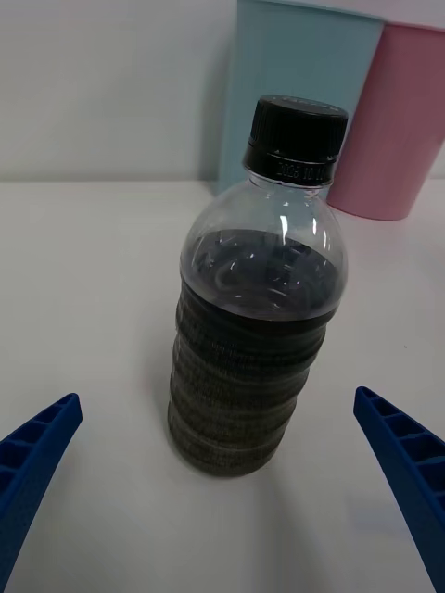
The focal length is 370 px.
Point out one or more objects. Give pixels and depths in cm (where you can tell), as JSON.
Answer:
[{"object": "small clear PET bottle", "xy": [257, 296]}, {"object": "light blue bin", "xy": [295, 88], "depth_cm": 36.9}, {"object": "pink bin", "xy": [394, 116], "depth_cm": 44.3}]

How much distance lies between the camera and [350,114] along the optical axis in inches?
15.71

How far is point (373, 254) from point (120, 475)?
370 millimetres

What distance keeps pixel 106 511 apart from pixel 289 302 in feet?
0.454

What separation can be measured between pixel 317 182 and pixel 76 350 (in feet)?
0.675

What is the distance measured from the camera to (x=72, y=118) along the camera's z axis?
1.486 ft

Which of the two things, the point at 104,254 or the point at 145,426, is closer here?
the point at 145,426

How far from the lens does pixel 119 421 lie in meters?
0.215

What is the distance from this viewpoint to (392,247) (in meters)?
0.456

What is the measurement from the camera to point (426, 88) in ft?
1.374

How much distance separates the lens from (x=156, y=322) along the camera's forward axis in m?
0.289

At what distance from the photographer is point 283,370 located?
0.142 meters

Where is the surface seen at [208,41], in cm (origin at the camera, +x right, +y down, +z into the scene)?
(-1.6, -31.9, 44.7)

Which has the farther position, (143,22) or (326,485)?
(143,22)

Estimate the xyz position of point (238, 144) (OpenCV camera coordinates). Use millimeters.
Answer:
(21, -182, 429)

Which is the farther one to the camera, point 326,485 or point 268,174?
point 326,485

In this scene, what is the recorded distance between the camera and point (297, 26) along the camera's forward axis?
1.109 feet

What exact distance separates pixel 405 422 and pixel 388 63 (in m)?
0.451
